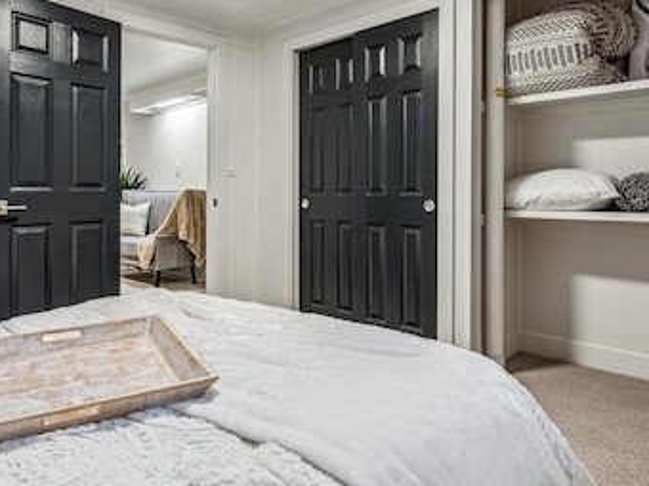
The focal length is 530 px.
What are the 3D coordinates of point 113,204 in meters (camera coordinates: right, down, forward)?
(-1.23, -0.22, 2.98)

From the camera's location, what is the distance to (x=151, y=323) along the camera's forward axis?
136 centimetres

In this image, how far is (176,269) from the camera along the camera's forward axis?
17.9 feet

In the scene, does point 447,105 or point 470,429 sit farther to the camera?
point 447,105

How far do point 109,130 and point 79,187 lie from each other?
0.38m

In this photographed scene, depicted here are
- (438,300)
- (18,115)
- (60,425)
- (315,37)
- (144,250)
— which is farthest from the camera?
(144,250)

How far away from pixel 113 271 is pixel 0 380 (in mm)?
1948

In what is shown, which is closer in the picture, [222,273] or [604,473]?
[604,473]

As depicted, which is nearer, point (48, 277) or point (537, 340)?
point (48, 277)

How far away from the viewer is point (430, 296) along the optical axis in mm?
3017

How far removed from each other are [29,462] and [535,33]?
118 inches

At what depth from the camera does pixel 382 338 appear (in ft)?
4.58

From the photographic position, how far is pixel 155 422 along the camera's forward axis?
89cm

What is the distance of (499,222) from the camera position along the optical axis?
9.85 ft

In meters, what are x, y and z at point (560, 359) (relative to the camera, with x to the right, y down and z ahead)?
(1.40, 0.69, 3.33)

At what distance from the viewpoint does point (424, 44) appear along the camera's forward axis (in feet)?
9.80

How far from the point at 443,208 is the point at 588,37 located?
43.3 inches

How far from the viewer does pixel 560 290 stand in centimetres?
336

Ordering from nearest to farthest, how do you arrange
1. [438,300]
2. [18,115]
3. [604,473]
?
[604,473] → [18,115] → [438,300]

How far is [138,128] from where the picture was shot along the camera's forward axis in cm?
735

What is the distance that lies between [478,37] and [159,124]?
5.26m

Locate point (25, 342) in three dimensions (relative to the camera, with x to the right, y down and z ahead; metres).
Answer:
(-0.72, 0.24, 1.22)

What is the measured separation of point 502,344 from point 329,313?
3.59 ft
